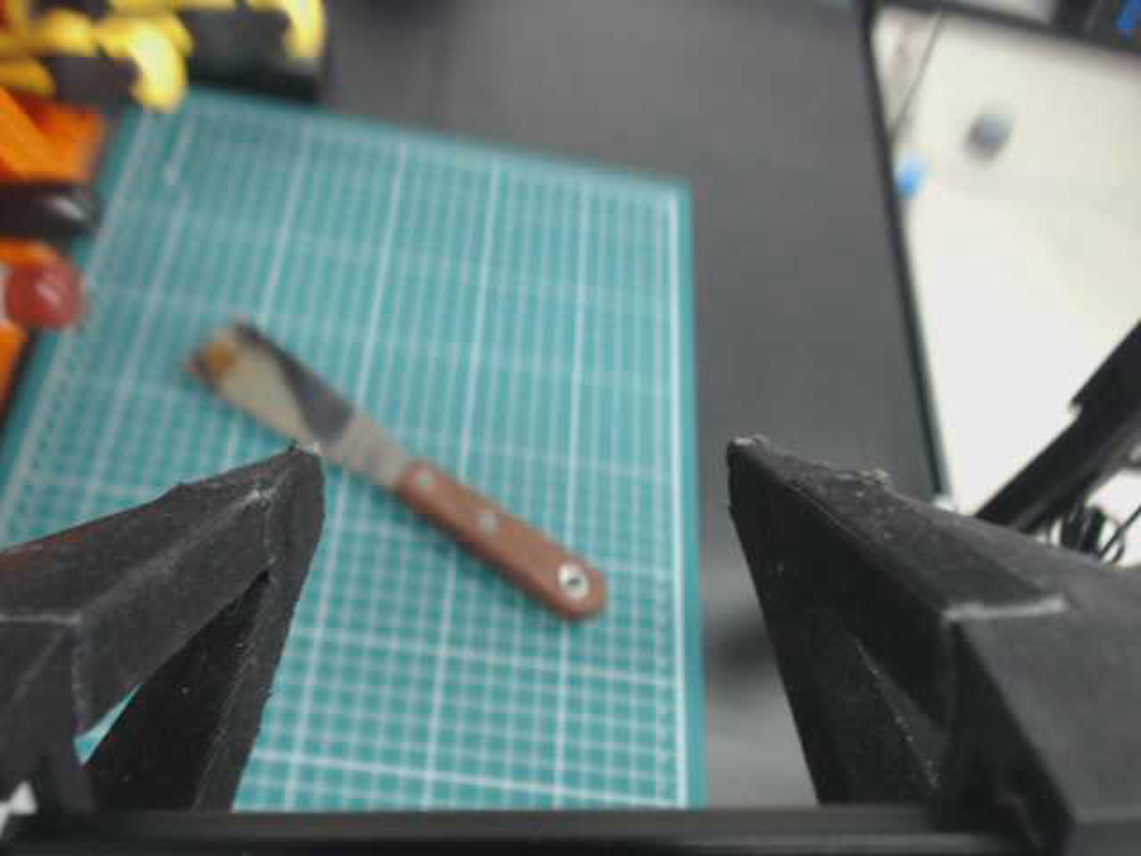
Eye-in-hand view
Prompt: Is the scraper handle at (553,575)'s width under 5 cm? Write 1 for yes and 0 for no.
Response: 1

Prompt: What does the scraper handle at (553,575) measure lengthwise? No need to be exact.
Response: Roughly 10 cm at its longest.

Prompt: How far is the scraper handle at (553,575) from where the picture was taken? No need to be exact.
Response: Maybe 47 cm.

